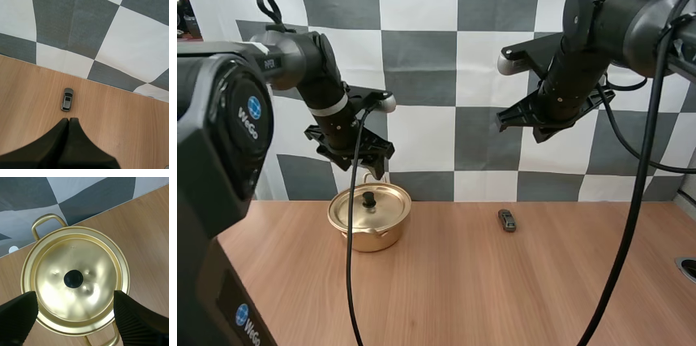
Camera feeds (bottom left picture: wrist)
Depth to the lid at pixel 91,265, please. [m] Roughly 0.22 m from the viewpoint.
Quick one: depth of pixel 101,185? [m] That's 0.24 m.
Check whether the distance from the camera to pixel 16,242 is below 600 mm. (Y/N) Y
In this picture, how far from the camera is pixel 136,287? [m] Pixel 136,287 sits about 0.28 m away.
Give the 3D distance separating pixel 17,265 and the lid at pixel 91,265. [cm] Best guess: 17 cm.
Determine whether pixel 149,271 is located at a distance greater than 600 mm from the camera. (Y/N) N
